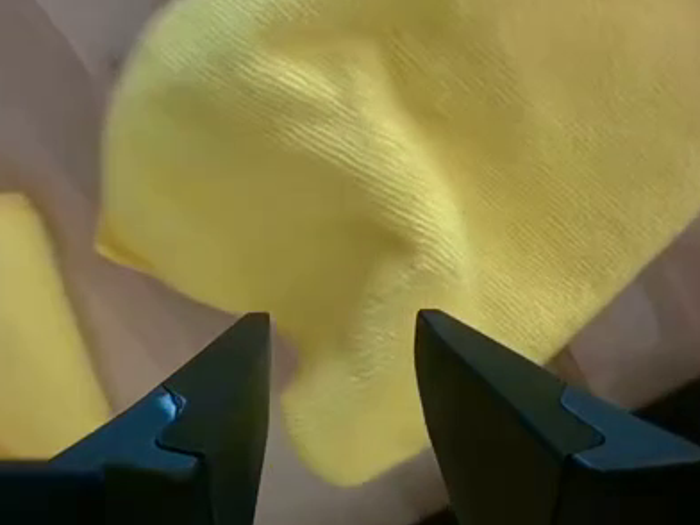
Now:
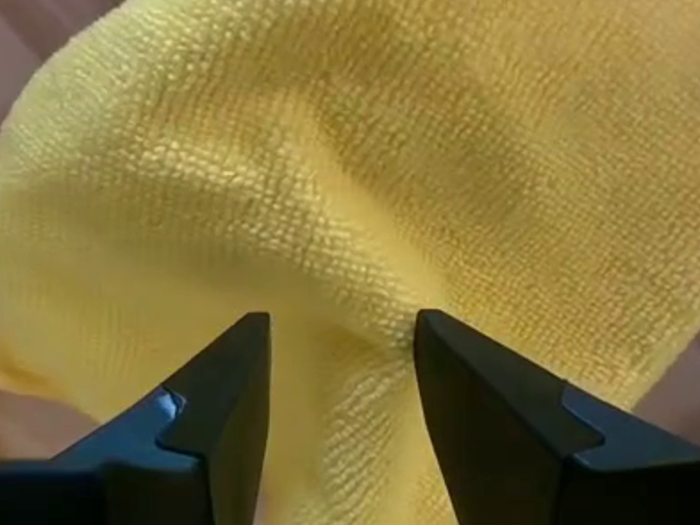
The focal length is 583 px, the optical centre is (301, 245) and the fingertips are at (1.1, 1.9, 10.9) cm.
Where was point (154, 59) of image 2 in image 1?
[276, 1]
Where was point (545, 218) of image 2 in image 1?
[542, 167]
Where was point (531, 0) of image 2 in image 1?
out of view
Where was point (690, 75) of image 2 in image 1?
[662, 70]
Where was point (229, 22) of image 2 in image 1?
out of view
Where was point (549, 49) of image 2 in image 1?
[559, 34]
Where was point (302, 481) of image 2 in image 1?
[332, 343]
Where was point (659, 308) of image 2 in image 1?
[618, 246]
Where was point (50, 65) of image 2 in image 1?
out of view
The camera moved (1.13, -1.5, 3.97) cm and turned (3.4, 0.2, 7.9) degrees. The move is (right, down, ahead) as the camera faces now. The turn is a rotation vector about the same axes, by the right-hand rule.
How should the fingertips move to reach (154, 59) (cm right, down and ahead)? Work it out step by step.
Same point in image 1: (276, 1)
Lens distortion: small
Without the rotation = (276, 1) rotated by (-3.4, -0.2, -7.9) degrees = (244, 46)
Shift in x = 244 - 154 = 90 px
Pixels from centre = 244 - 301 = -57 px
Depth = (focal length * move right - pixels from centre * move ahead) / shift = (583 * 1.13 - (-57) * 3.97) / 90 = (658.79 - (-226.29)) / 90 = 885.08 / 90 = 9.8 cm
Right of the camera = (x - centre x) * depth / focal length = (154 - 301) * 9.8 / 583 = -2.5 cm
Down from the camera = (y - centre y) * depth / focal length = (59 - 245) * 9.8 / 583 = -3.1 cm
Offset = (right, down, depth) - fingertips = (-2.5, -3.1, 9.8) - (1.1, 1.9, 10.9) = (-3.6, -5.0, -1.1) cm
Between the fingers? no
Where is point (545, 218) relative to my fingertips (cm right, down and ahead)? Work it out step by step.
Same point in image 1: (542, 167)
Lens distortion: small
Without the rotation = (542, 167) rotated by (-3.4, -0.2, -7.9) degrees = (527, 170)
Shift in y = 170 - 218 = -48 px
Pixels from centre = 170 - 245 = -75 px
Depth = (focal length * move down - pixels from centre * move ahead) / shift = (583 * (-1.5) - (-75) * 3.97) / (-48) = (-874.5 - (-297.75)) / (-48) = -576.75 / (-48) = 12.0 cm
Right of the camera = (x - centre x) * depth / focal length = (545 - 301) * 12.0 / 583 = 5.0 cm
Down from the camera = (y - centre y) * depth / focal length = (218 - 245) * 12.0 / 583 = -0.6 cm
Offset = (right, down, depth) - fingertips = (5.0, -0.6, 12.0) - (1.1, 1.9, 10.9) = (3.9, -2.5, 1.1) cm
Between the fingers? no
